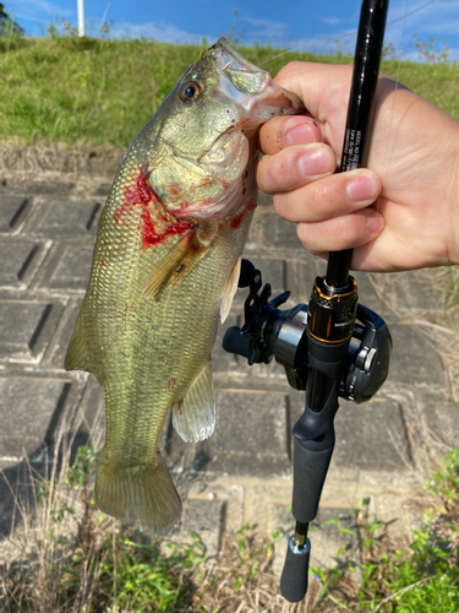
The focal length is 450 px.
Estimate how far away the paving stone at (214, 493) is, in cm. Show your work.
Edges: (187, 497), (244, 497)
Real size ≈ 29.5 cm
Size in pixels = 244 - 187 = 57 px
Distance = focal length × real size / size in pixels = 450 × 29.5 / 57 = 232.9 cm
